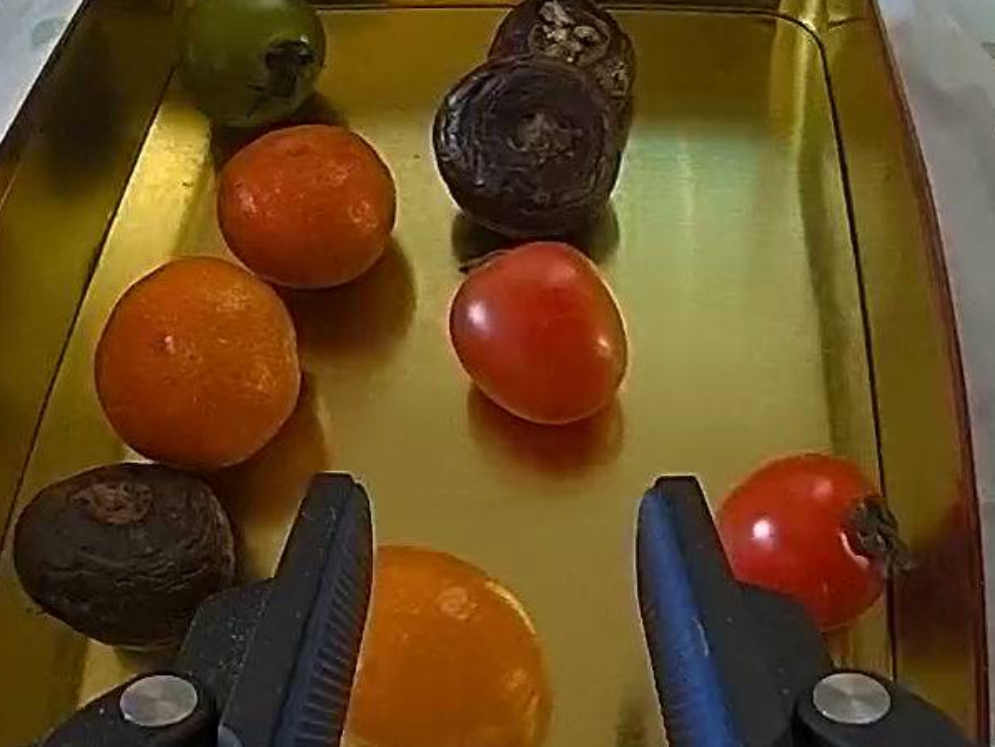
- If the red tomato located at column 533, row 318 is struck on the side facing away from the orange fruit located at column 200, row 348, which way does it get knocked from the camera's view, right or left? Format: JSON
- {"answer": "left"}
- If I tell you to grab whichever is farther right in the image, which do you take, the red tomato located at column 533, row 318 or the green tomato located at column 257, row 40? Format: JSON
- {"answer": "the red tomato"}
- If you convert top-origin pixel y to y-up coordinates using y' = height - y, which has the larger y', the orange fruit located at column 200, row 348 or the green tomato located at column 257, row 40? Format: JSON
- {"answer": "the green tomato"}
